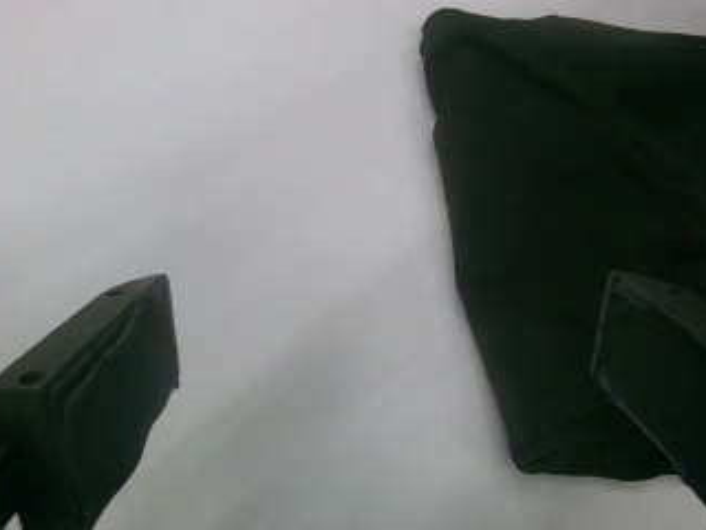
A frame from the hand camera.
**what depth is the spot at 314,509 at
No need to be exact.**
0.13 meters

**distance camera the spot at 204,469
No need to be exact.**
0.13 meters

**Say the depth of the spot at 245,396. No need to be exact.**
0.14 meters

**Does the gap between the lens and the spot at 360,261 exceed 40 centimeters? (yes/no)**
no

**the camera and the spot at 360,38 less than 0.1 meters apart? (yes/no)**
no

